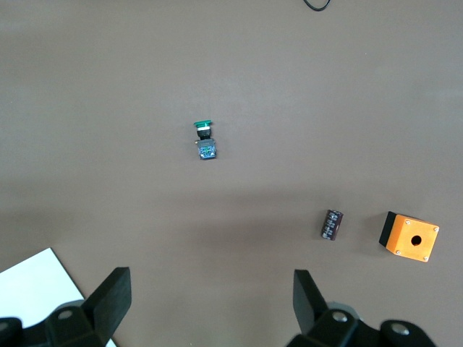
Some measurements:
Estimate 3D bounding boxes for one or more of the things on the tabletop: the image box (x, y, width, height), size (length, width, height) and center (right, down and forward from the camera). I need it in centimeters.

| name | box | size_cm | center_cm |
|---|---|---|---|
| orange box | [379, 211, 60, 51] | [8.3, 8.1, 6.1] | [37.3, 13.0, 59.0] |
| black cylindrical capacitor | [321, 210, 23, 31] | [6.4, 2.9, 2.5] | [21.8, 11.1, 61.0] |

